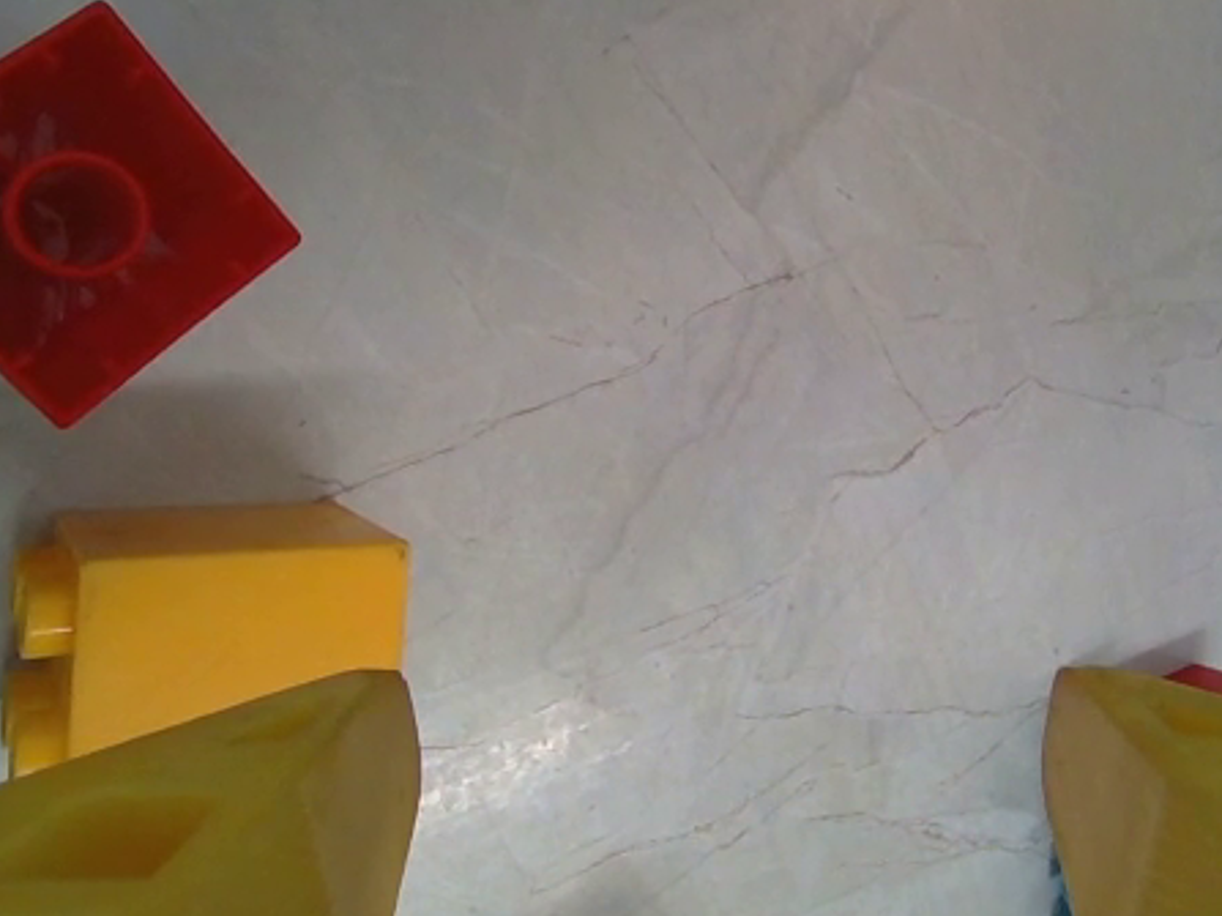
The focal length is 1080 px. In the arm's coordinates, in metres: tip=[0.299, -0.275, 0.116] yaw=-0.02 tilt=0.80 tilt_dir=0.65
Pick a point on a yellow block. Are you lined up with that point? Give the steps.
Yellow block: pixel (154, 619)
Where the gripper would land if lowered vertically: (421, 591)
Gap right in the image ≈ -0.032 m
Gap up in the image ≈ 0.001 m
Image right, in the arm's axes = (cos(yaw), sin(yaw)) = (cos(-0.02), sin(-0.02)) = (1.000, -0.020)
Image up, in the arm's axes = (-sin(yaw), cos(yaw)) = (0.020, 1.000)
Move = gap right × image right + gap up × image up = -0.032 × (1.000, -0.020) + 0.001 × (0.020, 1.000) = (-0.032, 0.002) m
New position = tip + move = (0.299, -0.275) + (-0.032, 0.002) = (0.267, -0.273) m
Distance to move = √((-0.032)² + 0.002²) = 0.032 m
Lined up (within 0.02 m)? 0.032 ≥ 0.02, so no
